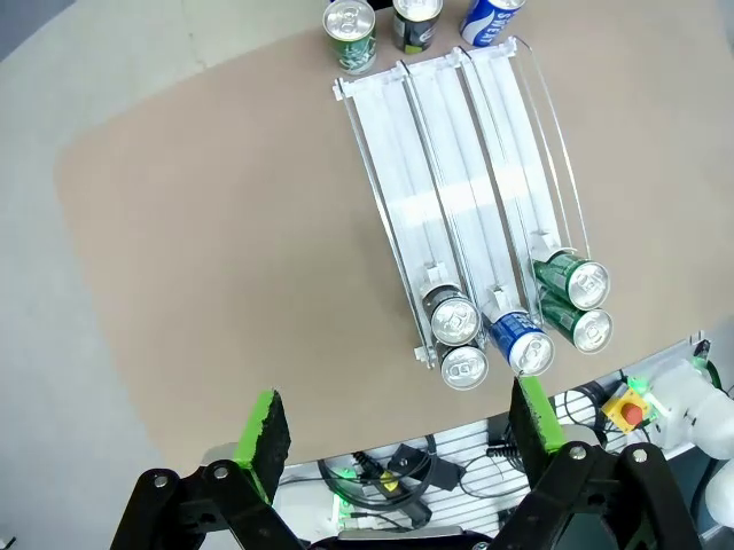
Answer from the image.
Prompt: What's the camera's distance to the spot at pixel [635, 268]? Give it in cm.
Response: 53.1

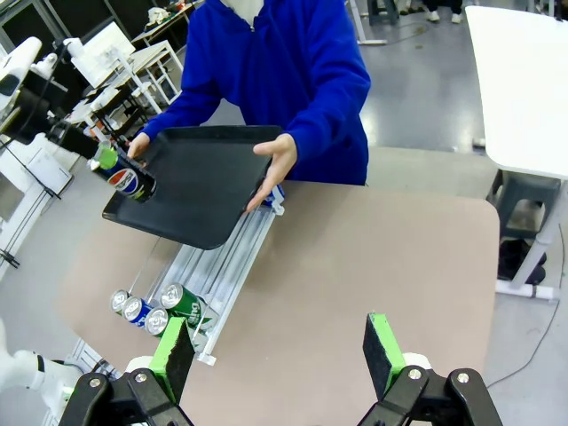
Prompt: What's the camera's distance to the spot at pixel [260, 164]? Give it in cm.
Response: 59.9

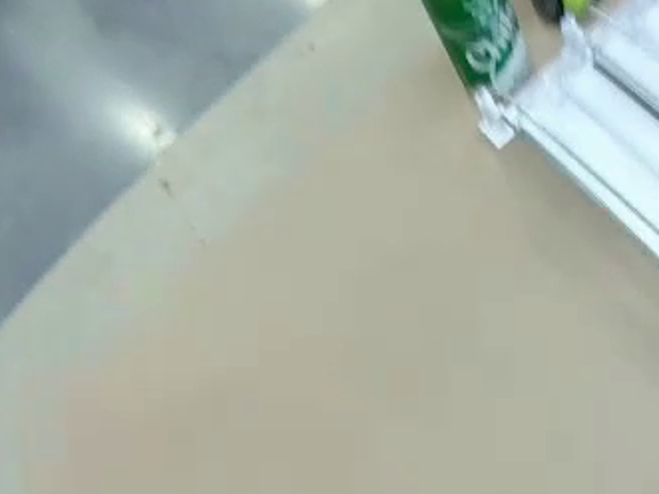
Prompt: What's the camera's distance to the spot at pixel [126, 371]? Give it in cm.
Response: 55.4

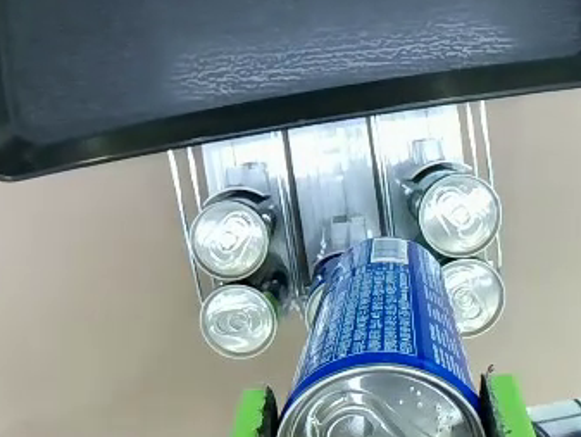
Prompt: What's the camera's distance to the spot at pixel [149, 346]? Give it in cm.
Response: 55.0

